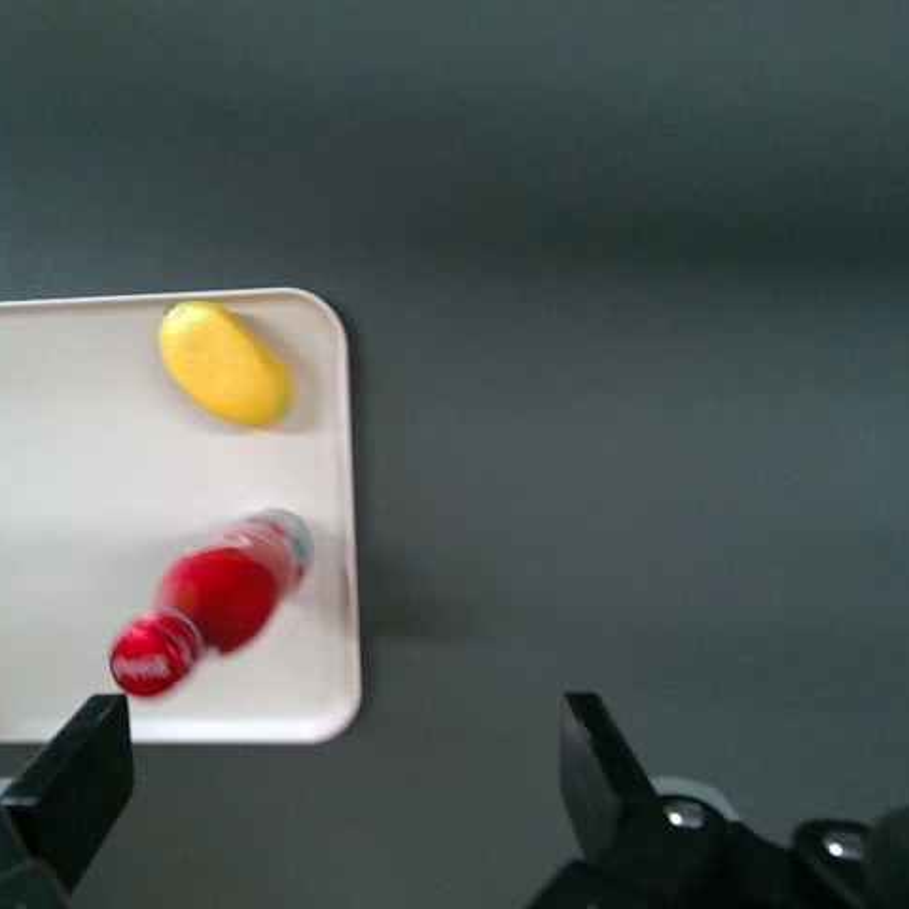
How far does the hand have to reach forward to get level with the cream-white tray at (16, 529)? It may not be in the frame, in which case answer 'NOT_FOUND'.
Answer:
0.288 metres
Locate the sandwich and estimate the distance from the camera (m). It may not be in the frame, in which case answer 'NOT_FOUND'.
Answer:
NOT_FOUND
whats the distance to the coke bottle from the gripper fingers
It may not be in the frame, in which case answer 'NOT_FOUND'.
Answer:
0.148 metres
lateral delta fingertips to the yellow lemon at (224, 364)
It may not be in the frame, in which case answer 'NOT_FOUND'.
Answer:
left by 0.075 metres
